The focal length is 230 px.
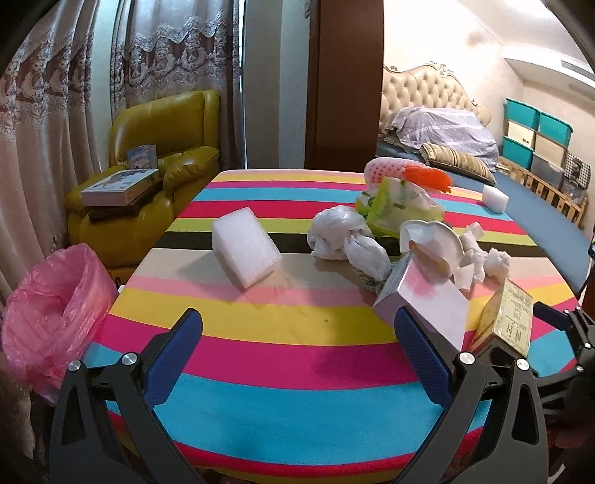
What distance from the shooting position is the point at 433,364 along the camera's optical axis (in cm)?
6.7

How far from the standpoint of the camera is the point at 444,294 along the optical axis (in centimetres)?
16.6

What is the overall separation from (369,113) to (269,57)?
36.39 inches

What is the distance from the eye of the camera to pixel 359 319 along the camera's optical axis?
20.5 centimetres

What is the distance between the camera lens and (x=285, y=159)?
150.8cm

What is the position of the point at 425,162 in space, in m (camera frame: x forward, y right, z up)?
(1.199, 0.778, 0.523)

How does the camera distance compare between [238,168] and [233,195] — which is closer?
[233,195]

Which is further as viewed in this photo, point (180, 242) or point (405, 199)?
point (180, 242)

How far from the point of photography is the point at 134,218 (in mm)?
789

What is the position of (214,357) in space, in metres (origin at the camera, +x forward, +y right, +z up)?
(0.170, -0.074, -0.095)

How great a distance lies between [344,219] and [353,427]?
19.8 cm

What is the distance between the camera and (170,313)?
0.202 metres

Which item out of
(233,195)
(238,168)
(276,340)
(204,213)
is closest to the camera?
(276,340)

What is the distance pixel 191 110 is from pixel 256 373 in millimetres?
1496

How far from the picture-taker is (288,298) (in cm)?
22.8

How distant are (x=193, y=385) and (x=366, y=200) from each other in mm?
271

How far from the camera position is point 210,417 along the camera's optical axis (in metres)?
0.126

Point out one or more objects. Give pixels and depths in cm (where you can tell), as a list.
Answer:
- white foam block (245, 245): 22.9 cm
- pink bag-lined bin (51, 312)
